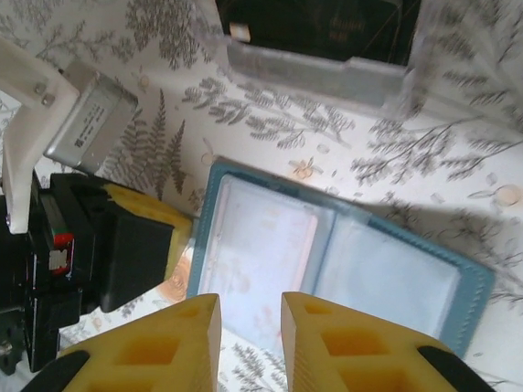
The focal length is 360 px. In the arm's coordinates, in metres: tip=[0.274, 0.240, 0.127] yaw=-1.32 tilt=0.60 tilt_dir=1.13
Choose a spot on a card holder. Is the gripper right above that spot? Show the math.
Card holder: pixel (336, 259)
Going straight down, the gripper lands at: (344, 225)
Error right in the picture ~ -0.004 m
Error up in the picture ~ -0.020 m
Picture right, in the arm's axes = (cos(yaw), sin(yaw)) = (cos(-1.32), sin(-1.32)) = (0.248, -0.969)
Picture up, in the arm's axes = (-sin(yaw), cos(yaw)) = (0.969, 0.248)
Move = error right * picture right + error up * picture up = -0.004 * (0.248, -0.969) + (-0.020) * (0.969, 0.248) = (-0.020, -0.001) m
Goal = tip + move = (0.274, 0.240) + (-0.020, -0.001) = (0.254, 0.239) m
Distance to move = sqrt((-0.020)**2 + (-0.001)**2) = 0.02002 m
Lined up (within 0.02 m)? 0.02002 >= 0.02, so no
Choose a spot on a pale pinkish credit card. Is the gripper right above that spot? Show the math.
Pale pinkish credit card: pixel (258, 251)
Going straight down, the gripper lands at: (344, 225)
Error right in the picture ~ -0.049 m
Error up in the picture ~ -0.019 m
Picture right, in the arm's axes = (cos(yaw), sin(yaw)) = (cos(-1.32), sin(-1.32)) = (0.248, -0.969)
Picture up, in the arm's axes = (-sin(yaw), cos(yaw)) = (0.969, 0.248)
Move = error right * picture right + error up * picture up = -0.049 * (0.248, -0.969) + (-0.019) * (0.969, 0.248) = (-0.031, 0.043) m
Goal = tip + move = (0.274, 0.240) + (-0.031, 0.043) = (0.243, 0.283) m
Distance to move = sqrt((-0.031)**2 + 0.043**2) = 0.053 m
Lined up (within 0.02 m)? 0.053 >= 0.02, so no
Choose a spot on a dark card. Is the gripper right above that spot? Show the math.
Dark card: pixel (317, 19)
Going straight down, the gripper lands at: (344, 225)
Error right in the picture ~ -0.003 m
Error up in the picture ~ 0.096 m
Picture right, in the arm's axes = (cos(yaw), sin(yaw)) = (cos(-1.32), sin(-1.32)) = (0.248, -0.969)
Picture up, in the arm's axes = (-sin(yaw), cos(yaw)) = (0.969, 0.248)
Move = error right * picture right + error up * picture up = -0.003 * (0.248, -0.969) + 0.096 * (0.969, 0.248) = (0.092, 0.027) m
Goal = tip + move = (0.274, 0.240) + (0.092, 0.027) = (0.366, 0.267) m
Distance to move = sqrt(0.092**2 + 0.027**2) = 0.096 m
Lined up (within 0.02 m)? 0.096 >= 0.02, so no
